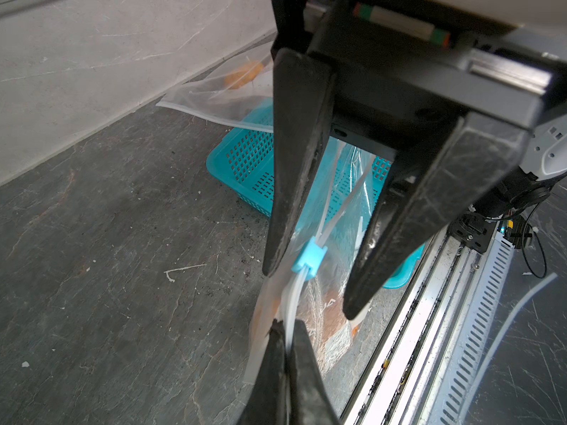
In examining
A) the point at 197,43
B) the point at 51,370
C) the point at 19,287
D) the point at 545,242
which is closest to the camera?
the point at 51,370

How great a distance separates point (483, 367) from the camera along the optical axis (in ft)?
1.20

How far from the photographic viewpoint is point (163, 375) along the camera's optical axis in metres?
0.35

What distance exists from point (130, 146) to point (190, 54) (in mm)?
306

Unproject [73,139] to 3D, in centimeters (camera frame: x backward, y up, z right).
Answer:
(-53.1, 15.1, -46.3)

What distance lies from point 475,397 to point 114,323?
546 mm

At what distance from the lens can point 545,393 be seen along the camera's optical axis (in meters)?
0.35

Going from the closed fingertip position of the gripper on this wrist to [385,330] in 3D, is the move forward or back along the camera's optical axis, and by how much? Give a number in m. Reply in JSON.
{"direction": "forward", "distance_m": 0.289}

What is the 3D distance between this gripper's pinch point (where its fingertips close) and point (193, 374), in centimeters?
33.1

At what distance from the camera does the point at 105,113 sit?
0.57 metres

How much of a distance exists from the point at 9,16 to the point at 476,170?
661 millimetres

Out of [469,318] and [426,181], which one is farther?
[469,318]

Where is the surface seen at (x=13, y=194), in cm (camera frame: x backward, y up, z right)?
(-46.6, 3.2, -51.4)

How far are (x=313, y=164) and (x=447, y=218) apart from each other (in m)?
0.05

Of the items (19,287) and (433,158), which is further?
(19,287)

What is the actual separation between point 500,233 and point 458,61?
564 mm

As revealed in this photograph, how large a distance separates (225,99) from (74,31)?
31.3 centimetres

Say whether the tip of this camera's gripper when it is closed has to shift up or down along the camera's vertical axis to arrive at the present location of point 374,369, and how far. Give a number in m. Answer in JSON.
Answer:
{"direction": "down", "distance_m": 0.173}

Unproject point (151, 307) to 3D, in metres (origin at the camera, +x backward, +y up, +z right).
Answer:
(-0.387, -0.140, -0.207)

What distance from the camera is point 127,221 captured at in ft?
1.47

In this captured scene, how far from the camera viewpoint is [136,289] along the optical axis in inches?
15.64

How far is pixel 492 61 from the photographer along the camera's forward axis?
6.5 cm

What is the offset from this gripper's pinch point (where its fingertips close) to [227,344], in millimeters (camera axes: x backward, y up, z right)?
(-271, -139, -86)

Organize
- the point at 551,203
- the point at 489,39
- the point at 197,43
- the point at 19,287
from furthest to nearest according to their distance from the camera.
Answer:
the point at 197,43, the point at 551,203, the point at 19,287, the point at 489,39

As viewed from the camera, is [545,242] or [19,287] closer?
[19,287]

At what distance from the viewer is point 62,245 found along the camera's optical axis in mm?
425

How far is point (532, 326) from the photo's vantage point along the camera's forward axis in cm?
39.3
